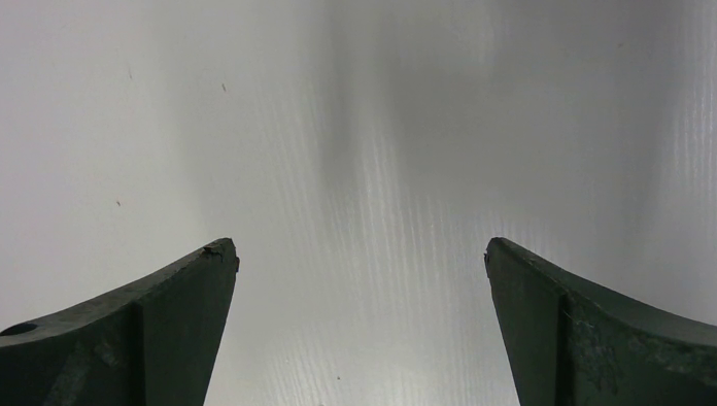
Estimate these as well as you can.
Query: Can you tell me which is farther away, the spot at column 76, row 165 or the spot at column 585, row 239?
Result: the spot at column 76, row 165
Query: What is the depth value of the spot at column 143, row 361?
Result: about 3.5 inches
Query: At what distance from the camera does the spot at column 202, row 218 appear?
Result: about 10.3 inches
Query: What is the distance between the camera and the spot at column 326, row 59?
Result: about 7.9 inches
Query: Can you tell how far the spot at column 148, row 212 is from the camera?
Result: about 10.9 inches
